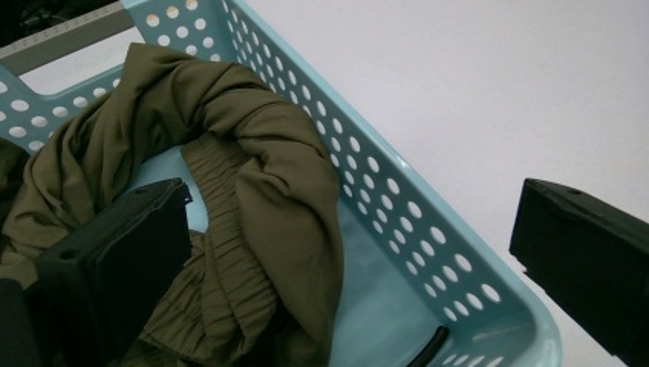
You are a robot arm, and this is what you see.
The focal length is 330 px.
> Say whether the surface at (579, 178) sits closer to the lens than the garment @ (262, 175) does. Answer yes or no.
no
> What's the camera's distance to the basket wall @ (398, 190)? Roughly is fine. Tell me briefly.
Approximately 154 mm.
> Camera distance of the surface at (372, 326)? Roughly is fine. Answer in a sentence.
It's roughly 189 mm from the lens.
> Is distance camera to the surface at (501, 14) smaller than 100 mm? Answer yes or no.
no
